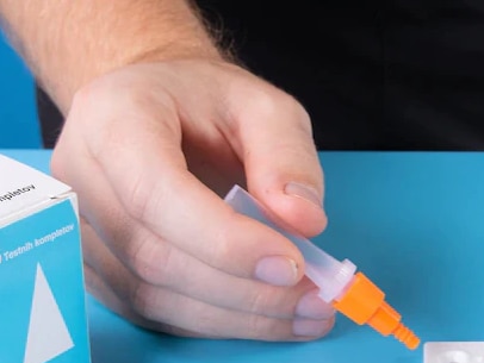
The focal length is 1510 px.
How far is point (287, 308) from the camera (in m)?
0.523
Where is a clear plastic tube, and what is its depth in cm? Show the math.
Position in the image: (334, 277)
Edges: (231, 189), (417, 346)
Span in the image = sqrt((417 - 231)**2 + (346 - 189)**2) = 243 px
Physical span ~ 8.2 cm
Depth = focal length * physical span / span in the image = 1510 * 8.2 / 243 = 51.0 cm
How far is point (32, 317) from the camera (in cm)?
47.2
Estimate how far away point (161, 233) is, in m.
0.513
